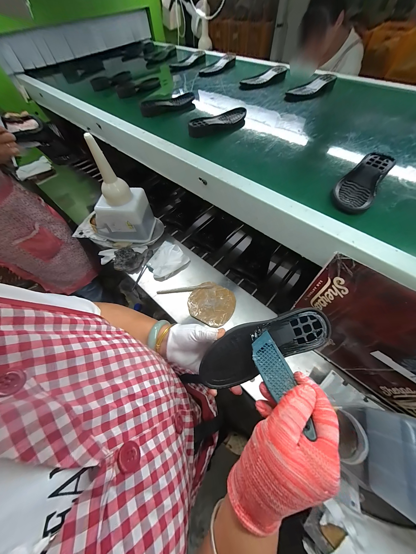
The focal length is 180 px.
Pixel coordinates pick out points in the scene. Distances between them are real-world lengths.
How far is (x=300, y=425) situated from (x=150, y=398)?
6.66 inches

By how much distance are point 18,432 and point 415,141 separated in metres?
0.907

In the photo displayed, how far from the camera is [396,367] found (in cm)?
35.6

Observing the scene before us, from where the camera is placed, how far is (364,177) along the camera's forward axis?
1.257ft

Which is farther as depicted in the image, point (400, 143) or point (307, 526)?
point (400, 143)

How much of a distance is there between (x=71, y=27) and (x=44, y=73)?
10.10 inches

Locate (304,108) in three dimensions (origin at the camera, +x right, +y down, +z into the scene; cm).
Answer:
(32.8, -57.2, 60.5)

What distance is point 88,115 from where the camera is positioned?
2.040 feet

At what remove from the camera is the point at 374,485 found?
1.036 feet

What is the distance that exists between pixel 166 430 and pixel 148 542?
7.8cm

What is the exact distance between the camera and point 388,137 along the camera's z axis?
48.4 cm

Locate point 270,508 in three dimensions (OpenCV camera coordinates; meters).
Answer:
(0.050, 0.186, 0.144)

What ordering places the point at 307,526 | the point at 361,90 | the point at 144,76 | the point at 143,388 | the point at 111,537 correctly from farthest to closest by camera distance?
the point at 144,76, the point at 361,90, the point at 307,526, the point at 143,388, the point at 111,537

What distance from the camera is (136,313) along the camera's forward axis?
37.7 centimetres

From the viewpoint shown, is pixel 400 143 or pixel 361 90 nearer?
pixel 400 143

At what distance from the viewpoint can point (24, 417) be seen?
0.467 feet

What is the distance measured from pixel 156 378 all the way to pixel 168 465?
8.8 centimetres

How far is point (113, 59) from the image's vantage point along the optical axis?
1085 mm

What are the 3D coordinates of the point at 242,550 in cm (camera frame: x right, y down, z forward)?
(2.9, 22.9, 14.9)

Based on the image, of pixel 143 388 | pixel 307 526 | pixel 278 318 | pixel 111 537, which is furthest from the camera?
pixel 307 526

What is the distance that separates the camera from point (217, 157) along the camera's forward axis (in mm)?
473

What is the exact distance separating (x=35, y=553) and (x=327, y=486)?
0.693 ft

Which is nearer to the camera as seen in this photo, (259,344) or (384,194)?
(259,344)
